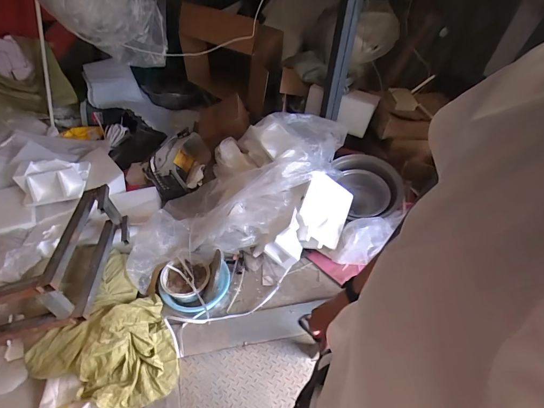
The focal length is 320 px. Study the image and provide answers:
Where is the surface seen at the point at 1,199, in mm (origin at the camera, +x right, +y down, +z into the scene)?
(-1622, -24, 1726)

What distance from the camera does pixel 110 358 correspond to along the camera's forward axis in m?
1.088

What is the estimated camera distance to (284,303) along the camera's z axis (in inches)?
55.77

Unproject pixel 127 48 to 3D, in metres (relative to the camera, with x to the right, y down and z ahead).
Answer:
(-0.618, -0.667, 1.291)

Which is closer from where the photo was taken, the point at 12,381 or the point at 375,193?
the point at 12,381

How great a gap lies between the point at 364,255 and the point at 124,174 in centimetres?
142.4

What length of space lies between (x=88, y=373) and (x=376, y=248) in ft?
4.429

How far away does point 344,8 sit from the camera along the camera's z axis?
1646 mm

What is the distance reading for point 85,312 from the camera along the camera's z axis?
1079mm

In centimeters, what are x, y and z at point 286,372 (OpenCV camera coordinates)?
(5.1, 64.4, 121.9)

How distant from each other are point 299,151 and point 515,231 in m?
1.500

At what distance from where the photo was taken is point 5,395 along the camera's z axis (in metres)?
1.098

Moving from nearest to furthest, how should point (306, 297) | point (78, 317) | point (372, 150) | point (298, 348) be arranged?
point (78, 317), point (298, 348), point (306, 297), point (372, 150)

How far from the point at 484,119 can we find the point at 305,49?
237.1 cm

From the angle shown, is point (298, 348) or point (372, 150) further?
point (372, 150)

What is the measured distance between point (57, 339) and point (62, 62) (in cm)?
209.8

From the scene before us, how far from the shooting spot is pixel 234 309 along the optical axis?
1406 mm

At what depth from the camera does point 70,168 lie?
1.686 m

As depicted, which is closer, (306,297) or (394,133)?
(306,297)

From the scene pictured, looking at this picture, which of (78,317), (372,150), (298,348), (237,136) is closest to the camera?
(78,317)

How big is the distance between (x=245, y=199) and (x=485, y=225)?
1.294 meters

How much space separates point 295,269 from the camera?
158.1cm

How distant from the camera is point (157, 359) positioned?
1.172 metres
